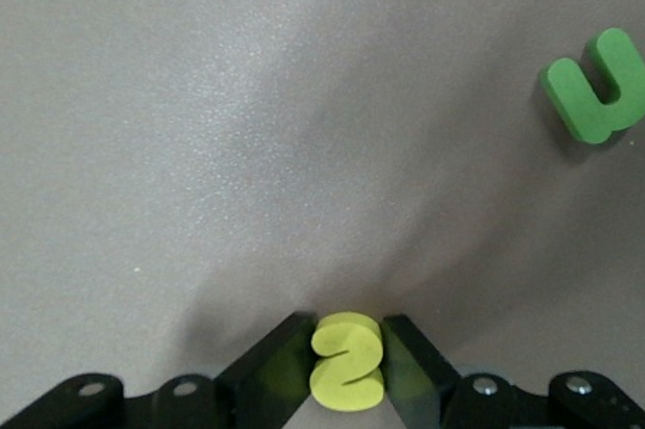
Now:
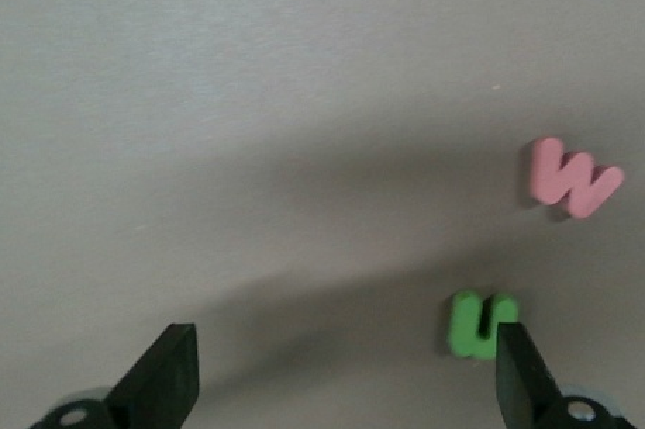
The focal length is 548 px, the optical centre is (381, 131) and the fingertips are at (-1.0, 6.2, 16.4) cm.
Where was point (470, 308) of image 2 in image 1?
[568, 77]
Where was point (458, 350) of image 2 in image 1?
[591, 138]
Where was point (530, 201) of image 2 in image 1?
out of view
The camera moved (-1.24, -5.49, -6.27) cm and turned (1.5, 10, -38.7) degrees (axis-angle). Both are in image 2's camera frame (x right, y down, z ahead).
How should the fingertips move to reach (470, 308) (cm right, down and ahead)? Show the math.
Match in image 1: (568, 77)
Lens distortion: small
Corrected for the turn = (568, 77) rotated by (-1.5, -10, 38.7) degrees = (461, 185)
Parallax in y = 185 - 308 = -123 px
Pixels from centre = 185 - 131 = 54 px
Depth = (focal length · move down - pixels from centre · move ahead) / parallax = (548 · (-5.49) - 54 · (-6.27)) / (-123) = (-3008.52 - (-338.58)) / (-123) = -2669.94 / (-123) = 21.7 cm
Right of the camera = (x - centre x) · depth / focal length = (470 - 381) · 21.7 / 548 = 3.5 cm
Down from the camera = (y - centre y) · depth / focal length = (308 - 131) · 21.7 / 548 = 7.0 cm
From the fingertips = (right, down, depth) - fingertips = (3.5, 7.0, 21.7) - (-1.0, 6.2, 16.4) = (4.5, 0.8, 5.3) cm
Would the fingertips close on that exact spot? no
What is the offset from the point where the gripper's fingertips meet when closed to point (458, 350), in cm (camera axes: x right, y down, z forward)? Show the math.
Match in image 1: (591, 138)
Lens distortion: small
Corrected for the turn = (591, 138) rotated by (-1.5, -10, 38.7) degrees = (442, 245)
Parallax in y = 245 - 350 = -105 px
Pixels from centre = 245 - 131 = 114 px
Depth = (focal length · move down - pixels from centre · move ahead) / parallax = (548 · (-5.49) - 114 · (-6.27)) / (-105) = (-3008.52 - (-714.78)) / (-105) = -2293.74 / (-105) = 21.8 cm
Right of the camera = (x - centre x) · depth / focal length = (458 - 381) · 21.8 / 548 = 3.1 cm
Down from the camera = (y - centre y) · depth / focal length = (350 - 131) · 21.8 / 548 = 8.7 cm
From the fingertips = (right, down, depth) - fingertips = (3.1, 8.7, 21.8) - (-1.0, 6.2, 16.4) = (4.1, 2.5, 5.4) cm
Would the fingertips close on that exact spot? no
